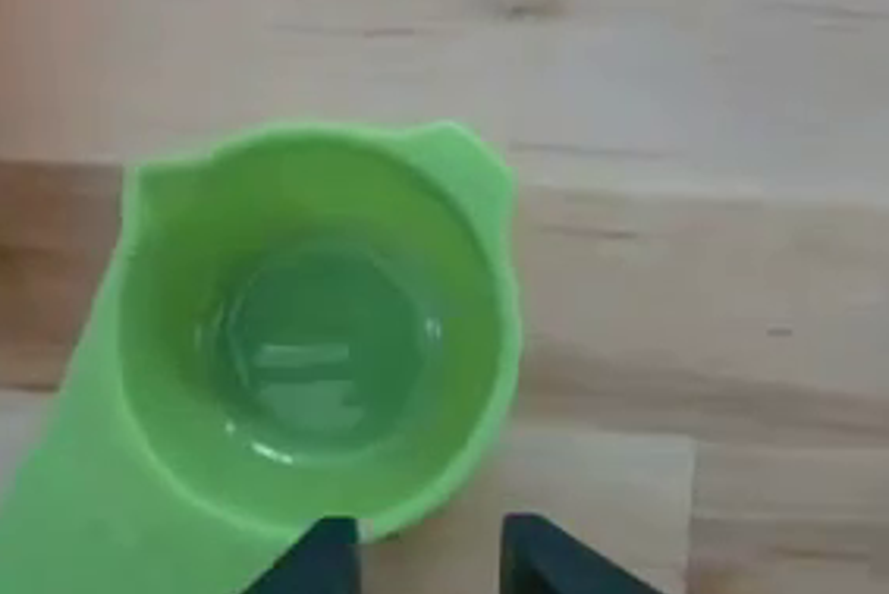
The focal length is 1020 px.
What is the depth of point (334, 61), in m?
0.193
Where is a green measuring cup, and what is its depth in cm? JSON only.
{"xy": [293, 375], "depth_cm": 18.5}
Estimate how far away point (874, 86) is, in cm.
18.6
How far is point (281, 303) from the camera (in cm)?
18.4
